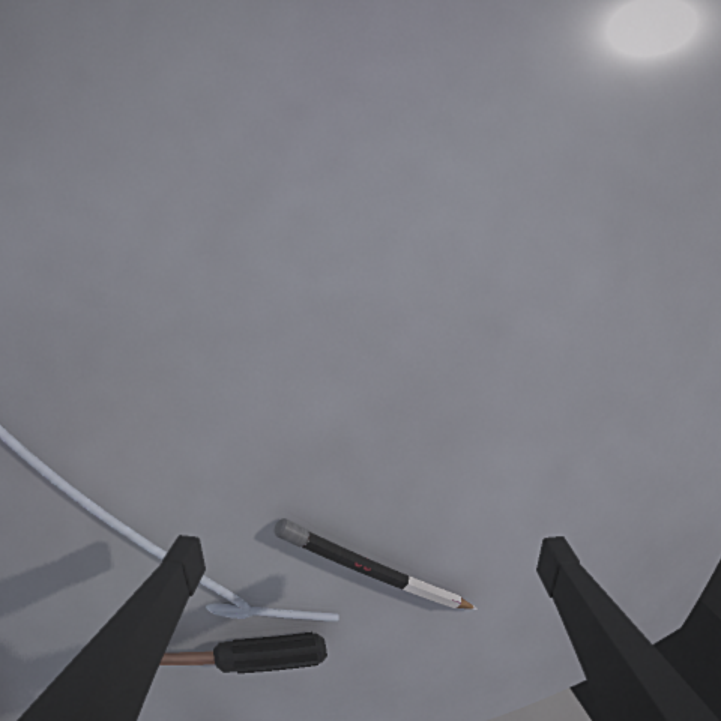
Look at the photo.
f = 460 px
To point right at the pencil, I need to shift 0.1 inches left and 1.5 inches down.
The three-part move needed to put the fingertips on the screwdriver is 2.1 inches left, 3.4 inches down and 1.3 inches forward.
The in-plane displacement between the gripper axis and pixel x=524, y=152 amounts to 2.2 inches right and 5.1 inches up.
To bring the tool in line with pixel x=592, y=44, nudge it right.
Lining the jaws up with pixel x=197, y=319 requires a translation of 2.2 inches left and 2.7 inches up.
The forward distance from the fingertips along the gripper's pointing direction to the pencil is 1.9 inches.
